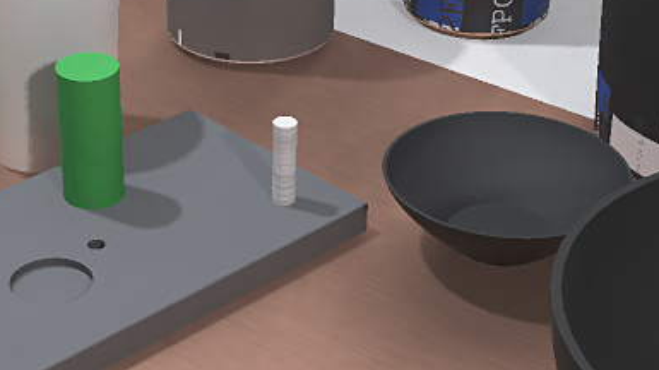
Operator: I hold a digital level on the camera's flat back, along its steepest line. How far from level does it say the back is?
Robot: 59 deg
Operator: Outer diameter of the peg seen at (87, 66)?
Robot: 0.022 meters
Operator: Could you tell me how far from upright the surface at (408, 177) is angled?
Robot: 41 deg
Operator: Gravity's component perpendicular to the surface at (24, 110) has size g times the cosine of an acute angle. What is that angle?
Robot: 85 deg
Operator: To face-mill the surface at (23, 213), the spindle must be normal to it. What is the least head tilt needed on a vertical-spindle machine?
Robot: 0 deg
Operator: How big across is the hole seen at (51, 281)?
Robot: 0.028 meters
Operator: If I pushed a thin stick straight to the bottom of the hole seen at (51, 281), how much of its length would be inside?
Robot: 0.003 meters
